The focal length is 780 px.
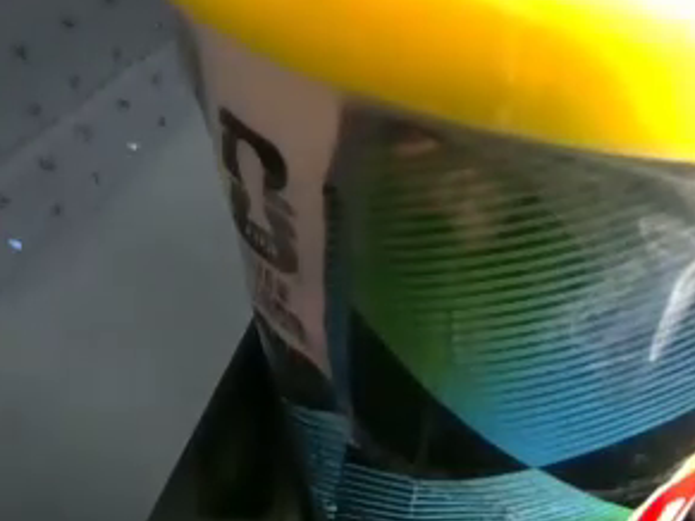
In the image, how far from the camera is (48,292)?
338mm

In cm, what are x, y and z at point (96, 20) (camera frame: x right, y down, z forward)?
(-10.6, -10.2, 35.3)

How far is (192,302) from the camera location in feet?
1.112

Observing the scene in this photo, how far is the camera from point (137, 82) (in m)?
0.393

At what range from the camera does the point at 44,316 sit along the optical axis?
1.076 feet

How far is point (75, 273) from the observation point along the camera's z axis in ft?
1.141

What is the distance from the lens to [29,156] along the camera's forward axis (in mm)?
339

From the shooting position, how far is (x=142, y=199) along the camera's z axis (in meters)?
0.385

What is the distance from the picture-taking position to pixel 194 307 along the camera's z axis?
33.8 centimetres

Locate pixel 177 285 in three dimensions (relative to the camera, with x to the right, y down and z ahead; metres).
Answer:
(-0.072, 0.012, 0.345)

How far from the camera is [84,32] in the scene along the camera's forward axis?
13.71 inches

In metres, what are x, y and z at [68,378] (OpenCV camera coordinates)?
(-0.106, 0.046, 0.306)
